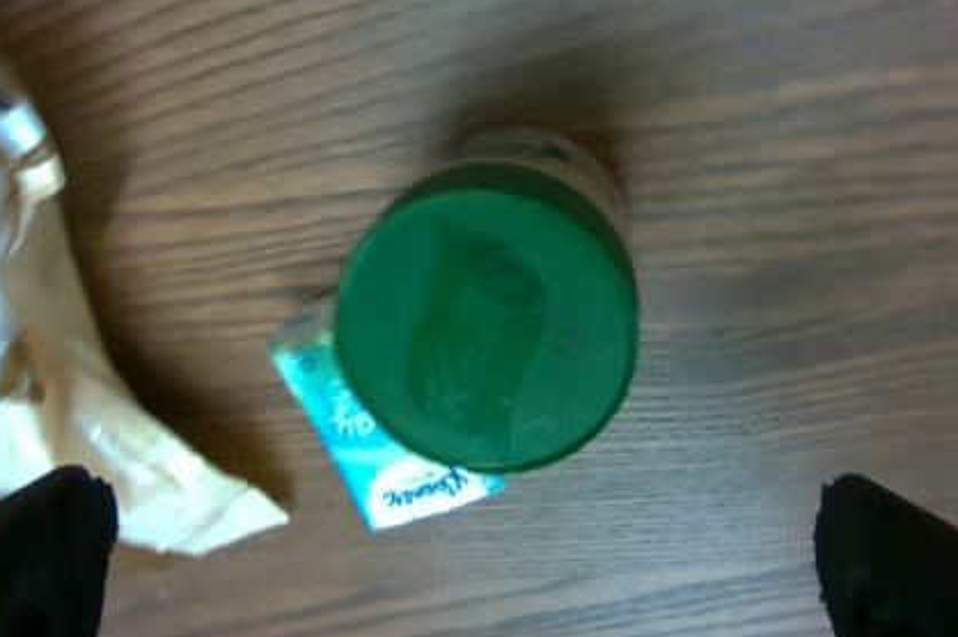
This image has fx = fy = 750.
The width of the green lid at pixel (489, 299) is 62 millimetres.
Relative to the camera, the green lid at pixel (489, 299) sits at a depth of 154 millimetres.
